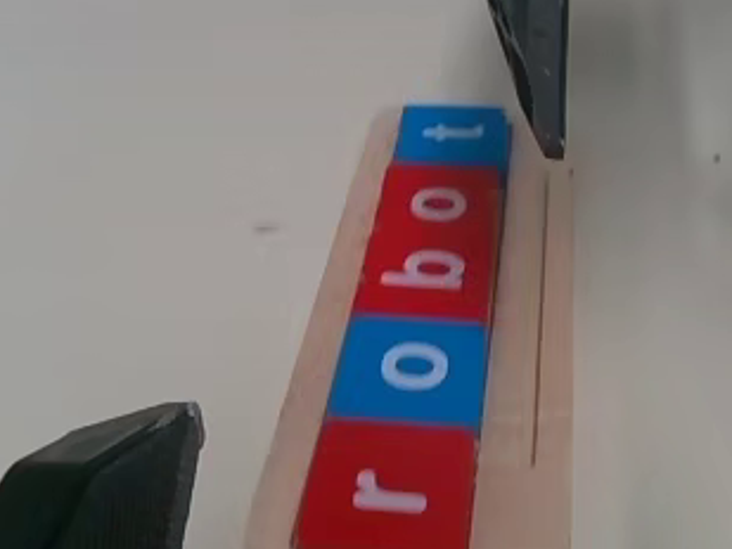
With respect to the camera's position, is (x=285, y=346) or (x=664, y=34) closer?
(x=285, y=346)

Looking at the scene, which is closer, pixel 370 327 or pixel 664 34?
pixel 370 327

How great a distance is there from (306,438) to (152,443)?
0.367 ft

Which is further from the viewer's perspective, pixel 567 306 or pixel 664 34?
pixel 664 34

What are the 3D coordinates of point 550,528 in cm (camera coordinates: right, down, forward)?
(3.6, 5.0, 17.9)

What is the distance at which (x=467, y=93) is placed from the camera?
1.034ft

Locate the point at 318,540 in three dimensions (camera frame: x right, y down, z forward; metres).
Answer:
(-0.009, 0.050, 0.171)

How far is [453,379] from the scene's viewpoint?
198 millimetres

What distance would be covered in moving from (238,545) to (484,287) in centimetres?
8.1

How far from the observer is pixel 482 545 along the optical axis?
175mm

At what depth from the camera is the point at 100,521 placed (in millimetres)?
76

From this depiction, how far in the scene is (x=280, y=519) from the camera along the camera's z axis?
18.4 centimetres

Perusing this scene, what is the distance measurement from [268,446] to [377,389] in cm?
2.8

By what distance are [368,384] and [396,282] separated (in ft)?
0.107

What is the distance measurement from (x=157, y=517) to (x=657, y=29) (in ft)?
1.011

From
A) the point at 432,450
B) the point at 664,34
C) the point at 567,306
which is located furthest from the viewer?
the point at 664,34

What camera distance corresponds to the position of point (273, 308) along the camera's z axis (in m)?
0.239

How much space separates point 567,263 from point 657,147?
6.8 centimetres

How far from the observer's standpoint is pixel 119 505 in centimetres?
8.1

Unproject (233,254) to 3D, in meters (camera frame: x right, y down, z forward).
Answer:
(-0.035, -0.005, 0.257)

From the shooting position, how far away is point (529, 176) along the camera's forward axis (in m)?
0.272

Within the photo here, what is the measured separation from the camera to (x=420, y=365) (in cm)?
20.1

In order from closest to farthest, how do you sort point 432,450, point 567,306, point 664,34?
1. point 432,450
2. point 567,306
3. point 664,34
